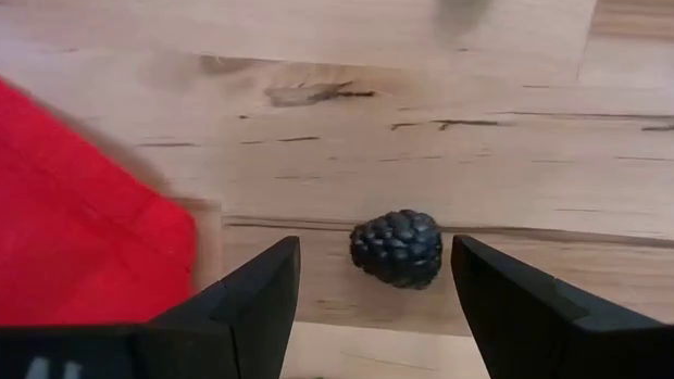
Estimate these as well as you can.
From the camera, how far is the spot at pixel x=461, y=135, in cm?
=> 10.2
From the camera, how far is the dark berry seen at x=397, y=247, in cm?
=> 10.5
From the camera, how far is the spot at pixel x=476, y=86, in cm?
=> 9.8
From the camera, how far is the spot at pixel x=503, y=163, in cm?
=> 10.4
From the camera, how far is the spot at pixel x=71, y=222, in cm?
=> 10.1
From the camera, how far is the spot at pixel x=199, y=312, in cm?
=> 6.2
